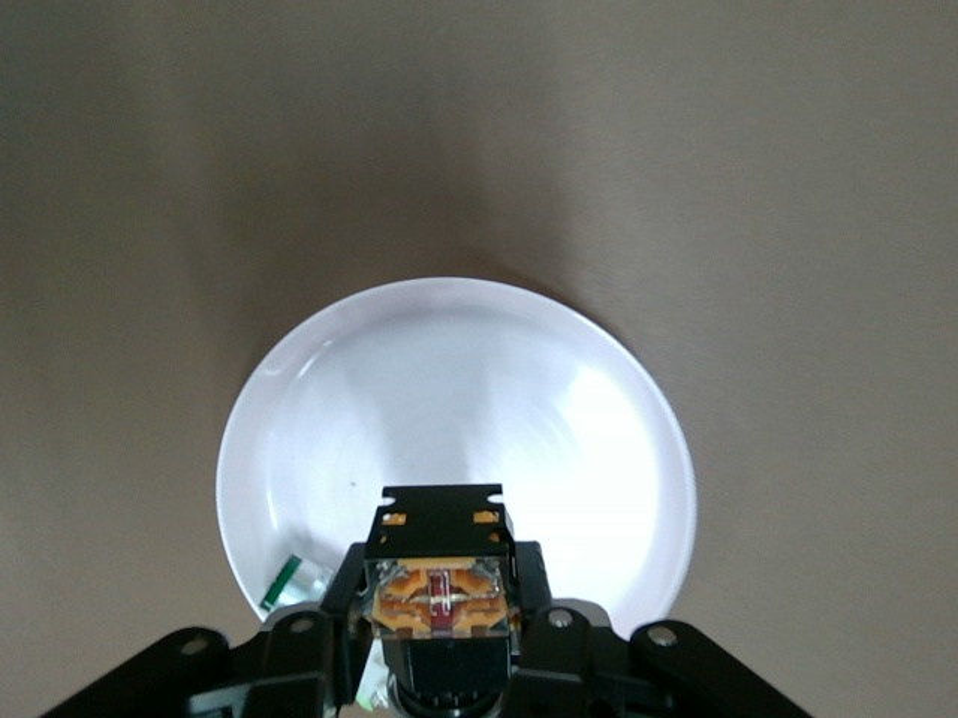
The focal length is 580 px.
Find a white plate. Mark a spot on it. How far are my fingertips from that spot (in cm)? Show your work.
Where the fingertips would meet: pixel (444, 572), depth ≈ 16.4 cm
White plate: pixel (416, 380), depth ≈ 22.6 cm
Ahead = object depth - fingertip depth = 22.6 - 16.4 = 6.2 cm
Right of the fingertips ≈ -1.5 cm
Down from the fingertips ≈ -5.2 cm
Distance = √(ahead² + right² + down²) = √(6.2² + (-1.5)² + (-5.2)²) = 8.2 cm
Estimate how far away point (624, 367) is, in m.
0.214
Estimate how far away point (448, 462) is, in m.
0.234
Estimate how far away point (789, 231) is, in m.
0.211
